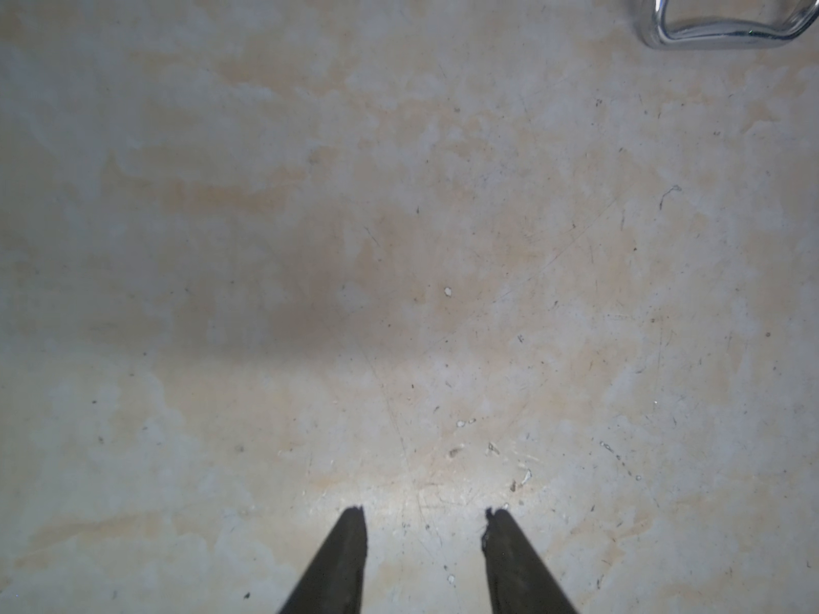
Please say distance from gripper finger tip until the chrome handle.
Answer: 25.6 centimetres
